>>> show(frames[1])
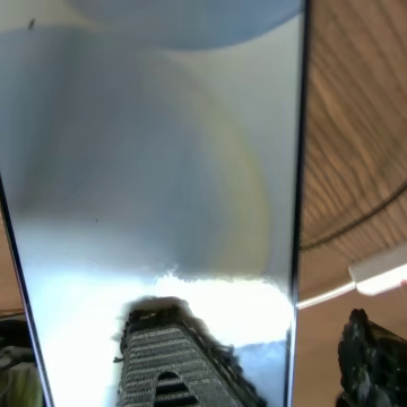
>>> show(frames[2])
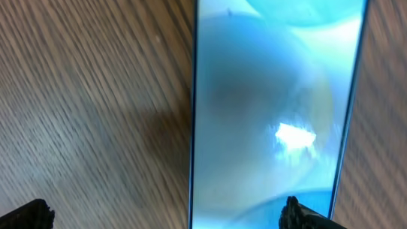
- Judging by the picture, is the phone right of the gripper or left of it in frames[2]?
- Right
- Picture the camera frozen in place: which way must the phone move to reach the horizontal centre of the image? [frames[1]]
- Right
